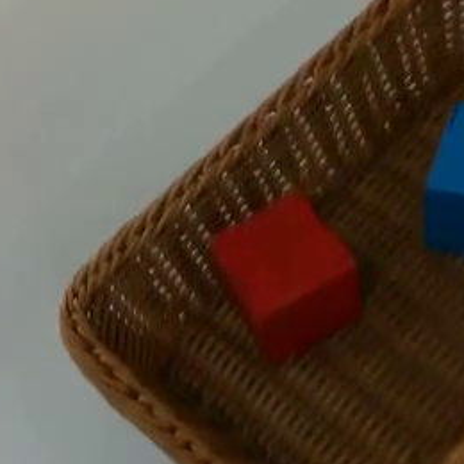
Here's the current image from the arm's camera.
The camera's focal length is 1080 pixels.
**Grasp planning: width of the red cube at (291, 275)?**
5.2cm

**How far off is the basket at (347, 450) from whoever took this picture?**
48.8cm

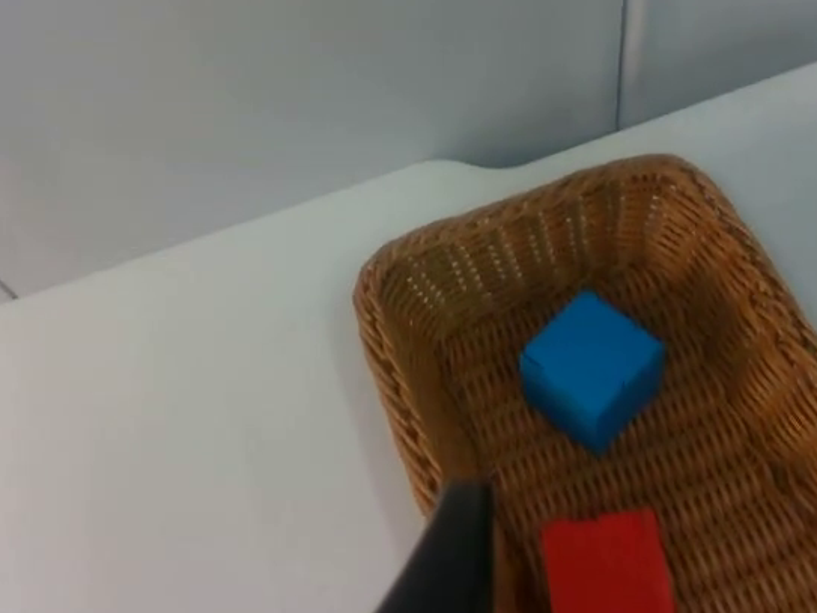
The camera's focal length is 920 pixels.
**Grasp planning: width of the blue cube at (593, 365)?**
6.6cm

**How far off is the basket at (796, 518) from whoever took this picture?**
43.8cm

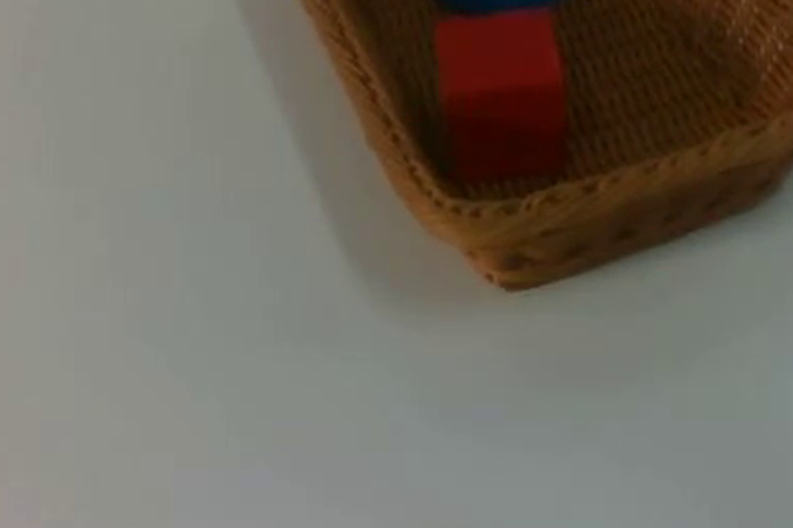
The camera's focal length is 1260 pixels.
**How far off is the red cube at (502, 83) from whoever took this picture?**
50.5cm

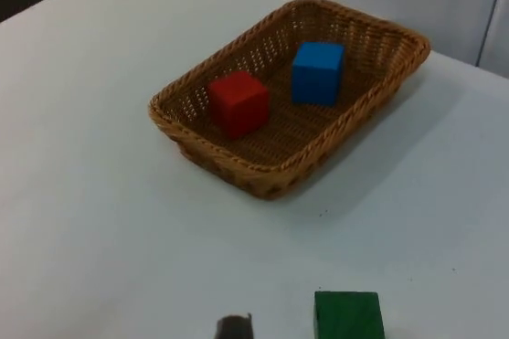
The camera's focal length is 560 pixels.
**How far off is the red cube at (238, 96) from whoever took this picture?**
60.0cm

